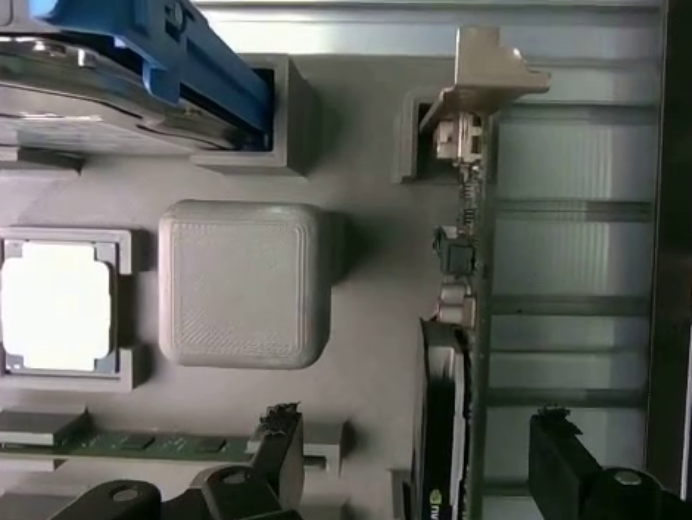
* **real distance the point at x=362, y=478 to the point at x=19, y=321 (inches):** 6.0
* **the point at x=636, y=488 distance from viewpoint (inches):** 3.8
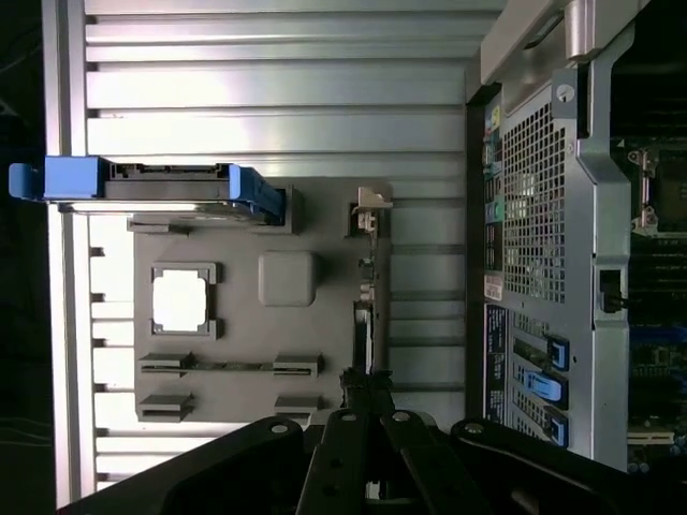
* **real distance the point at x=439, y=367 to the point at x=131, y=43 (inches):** 15.2
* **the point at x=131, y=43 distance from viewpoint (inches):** 14.3
